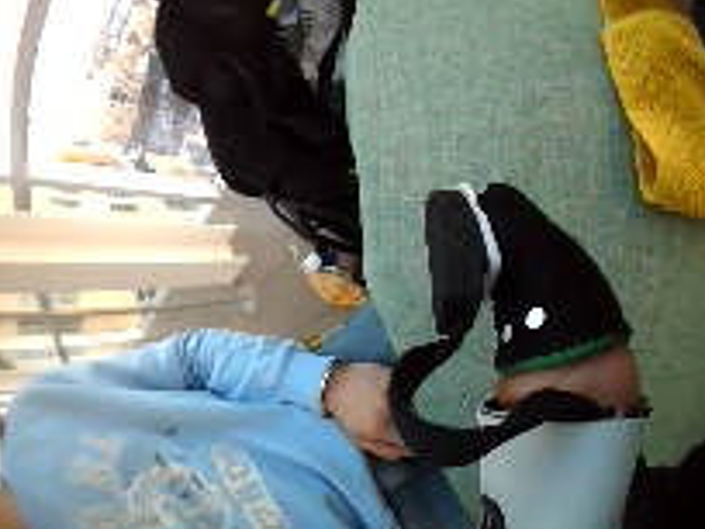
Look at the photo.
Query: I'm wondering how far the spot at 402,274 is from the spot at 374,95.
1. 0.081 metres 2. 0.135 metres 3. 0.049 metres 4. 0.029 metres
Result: 2.
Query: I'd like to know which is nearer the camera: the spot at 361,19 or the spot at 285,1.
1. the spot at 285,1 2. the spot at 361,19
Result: 2.
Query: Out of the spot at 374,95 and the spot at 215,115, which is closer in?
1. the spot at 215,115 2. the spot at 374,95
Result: 2.
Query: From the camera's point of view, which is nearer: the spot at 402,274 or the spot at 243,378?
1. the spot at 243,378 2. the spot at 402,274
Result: 2.
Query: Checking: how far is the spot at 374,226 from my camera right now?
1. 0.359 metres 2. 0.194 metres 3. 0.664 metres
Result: 2.
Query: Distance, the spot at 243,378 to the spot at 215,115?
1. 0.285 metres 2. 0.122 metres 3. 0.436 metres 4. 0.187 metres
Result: 3.
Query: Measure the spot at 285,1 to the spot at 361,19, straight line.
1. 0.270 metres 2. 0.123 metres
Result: 1.
